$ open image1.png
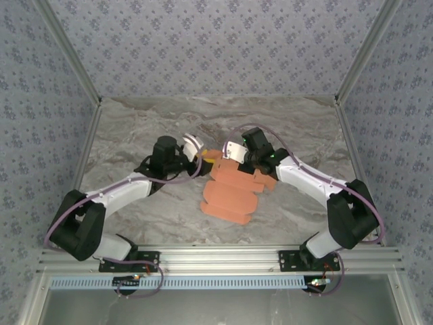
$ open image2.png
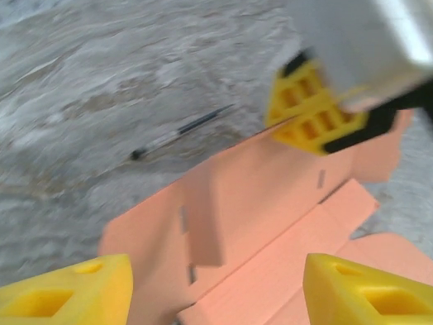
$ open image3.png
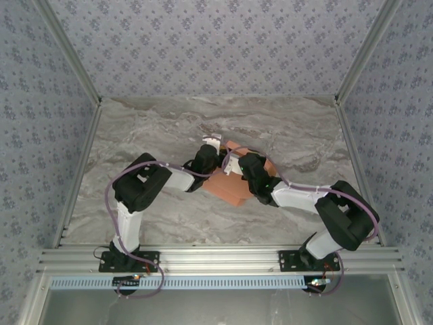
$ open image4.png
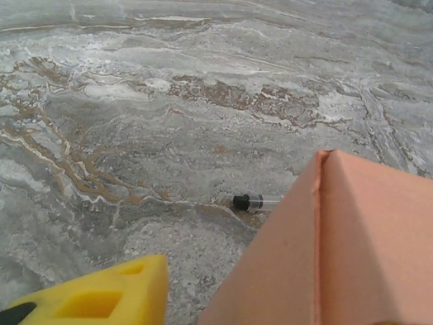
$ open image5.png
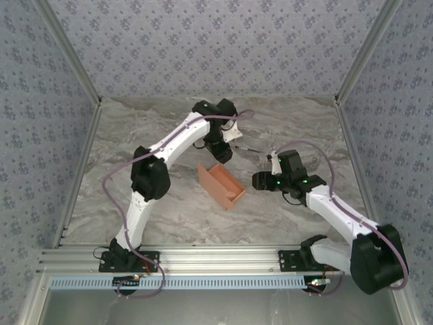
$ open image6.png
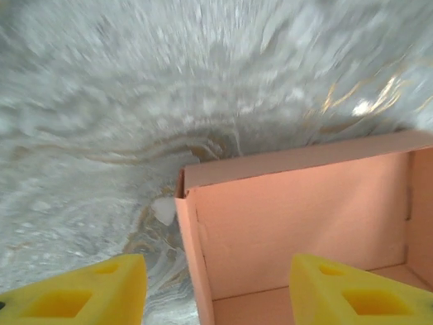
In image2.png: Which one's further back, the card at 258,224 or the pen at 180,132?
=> The pen.
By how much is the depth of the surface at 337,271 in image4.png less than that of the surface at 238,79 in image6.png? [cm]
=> 12.2 centimeters.
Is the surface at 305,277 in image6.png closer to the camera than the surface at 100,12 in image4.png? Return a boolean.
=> True
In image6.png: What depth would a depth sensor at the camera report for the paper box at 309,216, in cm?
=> 21.4 centimeters.
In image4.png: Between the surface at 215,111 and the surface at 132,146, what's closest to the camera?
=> The surface at 132,146.
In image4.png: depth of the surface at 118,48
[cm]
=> 23.3 centimeters.
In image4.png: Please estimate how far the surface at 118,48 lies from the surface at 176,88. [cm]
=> 5.5 centimeters.
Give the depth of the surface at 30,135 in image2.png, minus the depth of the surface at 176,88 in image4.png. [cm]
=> 9.6 centimeters.
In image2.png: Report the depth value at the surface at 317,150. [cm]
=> 16.6 centimeters.
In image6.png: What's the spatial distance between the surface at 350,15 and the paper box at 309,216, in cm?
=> 12.3 centimeters.
